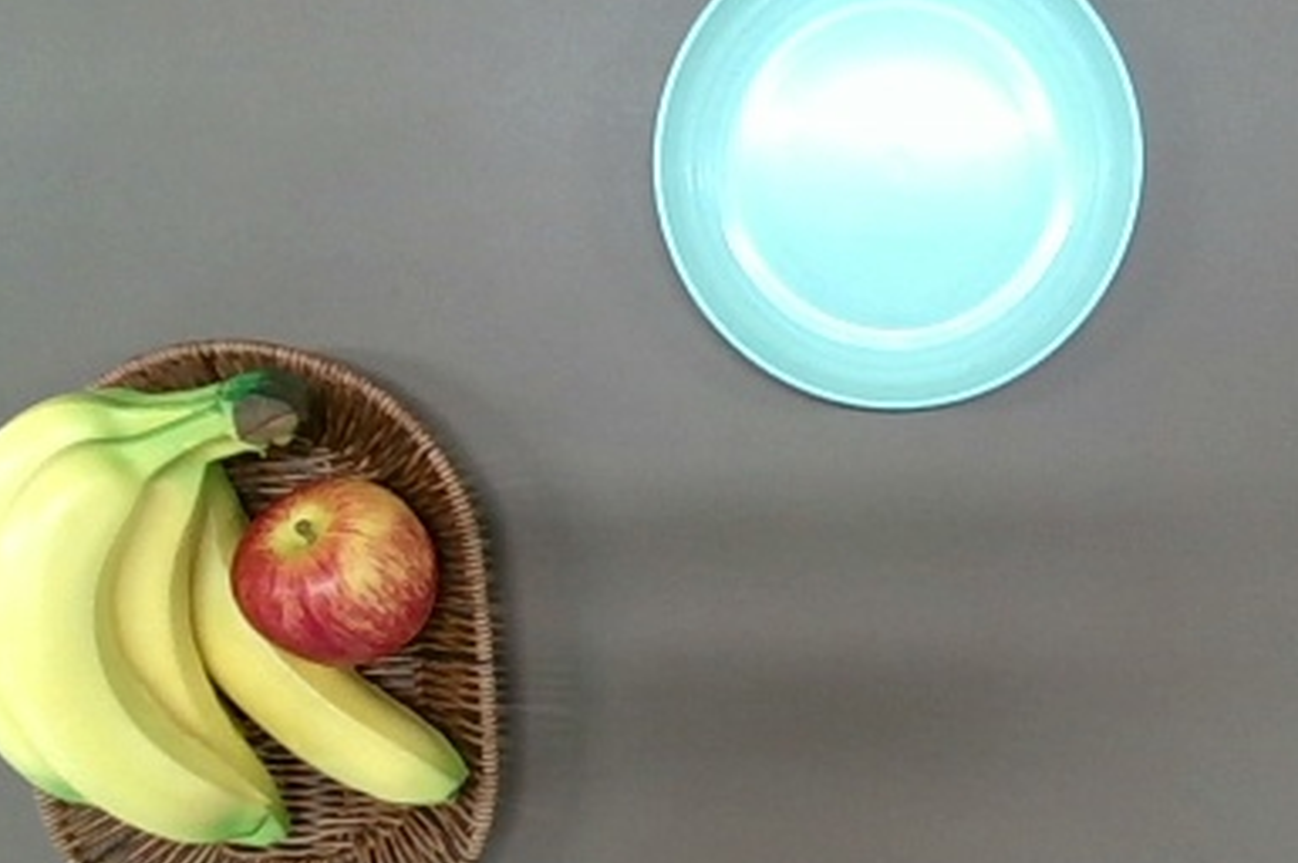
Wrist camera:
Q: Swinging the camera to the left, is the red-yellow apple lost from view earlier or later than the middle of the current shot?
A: later
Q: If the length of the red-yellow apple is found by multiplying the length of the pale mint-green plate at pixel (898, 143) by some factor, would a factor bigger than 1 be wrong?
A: yes
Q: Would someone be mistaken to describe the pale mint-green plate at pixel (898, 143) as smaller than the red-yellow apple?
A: yes
